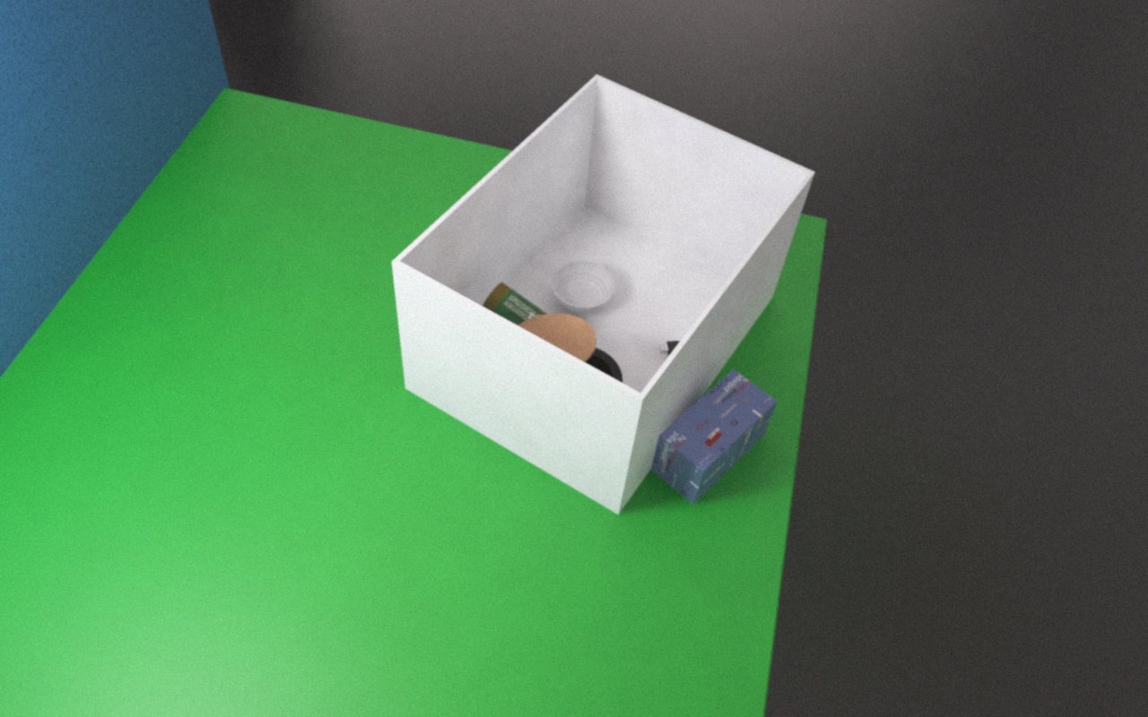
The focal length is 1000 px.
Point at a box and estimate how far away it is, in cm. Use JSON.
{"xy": [712, 436], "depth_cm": 110.0}
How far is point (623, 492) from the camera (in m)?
1.08
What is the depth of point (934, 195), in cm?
249.0
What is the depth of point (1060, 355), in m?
2.19
